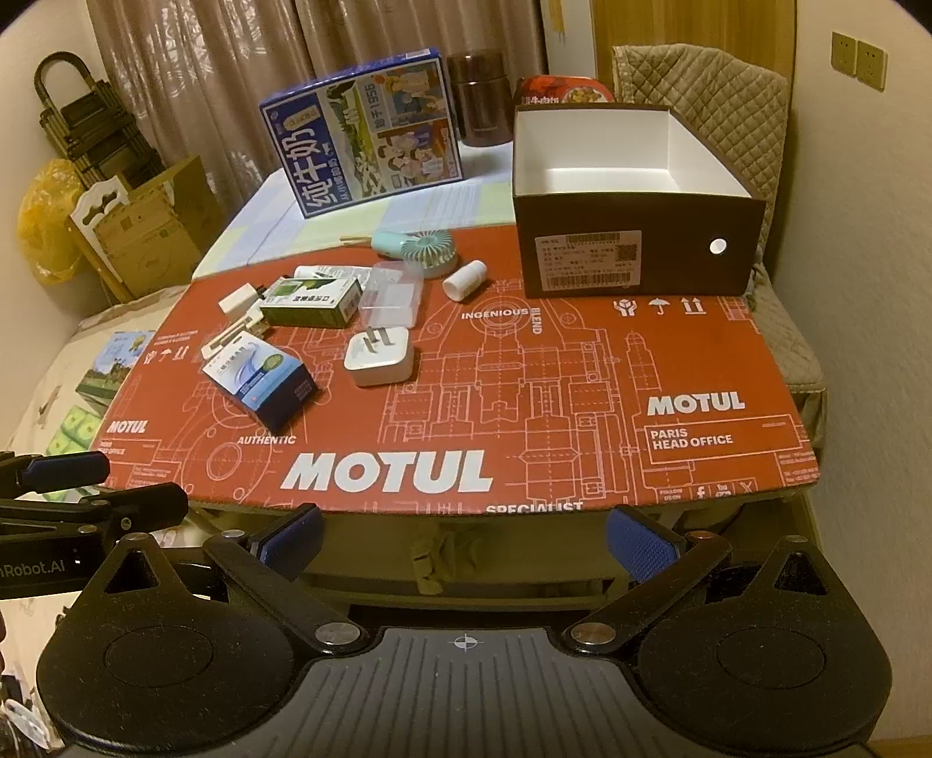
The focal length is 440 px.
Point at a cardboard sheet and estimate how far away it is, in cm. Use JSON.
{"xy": [583, 409], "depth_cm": 34.2}
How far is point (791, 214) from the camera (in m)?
0.78
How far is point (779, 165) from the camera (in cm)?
68.6
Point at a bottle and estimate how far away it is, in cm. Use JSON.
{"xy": [465, 280], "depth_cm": 43.8}
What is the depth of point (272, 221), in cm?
69.0
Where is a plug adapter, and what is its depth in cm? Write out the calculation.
Location: (379, 357)
Endpoints: (344, 358), (415, 355)
Size in the image = sqrt((415 - 344)^2 + (358 - 355)^2) = 71 px
True size: about 6.5 cm
Depth = focal length * true size / size in the image = 440 * 6.5 / 71 = 40.3 cm
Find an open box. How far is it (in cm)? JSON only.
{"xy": [635, 257], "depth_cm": 37.7}
